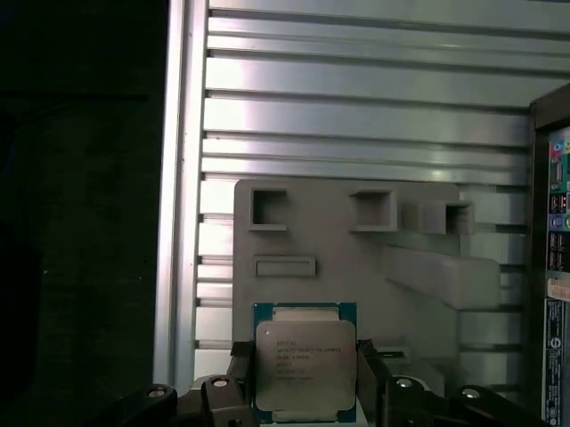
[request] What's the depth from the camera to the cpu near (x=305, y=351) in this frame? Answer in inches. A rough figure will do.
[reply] 6
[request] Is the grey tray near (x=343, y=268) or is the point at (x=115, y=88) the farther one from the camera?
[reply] point at (x=115, y=88)
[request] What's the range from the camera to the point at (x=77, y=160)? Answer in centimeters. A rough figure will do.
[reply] 114
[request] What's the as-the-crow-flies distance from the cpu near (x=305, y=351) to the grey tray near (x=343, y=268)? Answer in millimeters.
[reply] 193
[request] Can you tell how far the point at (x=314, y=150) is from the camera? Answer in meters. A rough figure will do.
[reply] 0.34
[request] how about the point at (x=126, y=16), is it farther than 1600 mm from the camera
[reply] No.
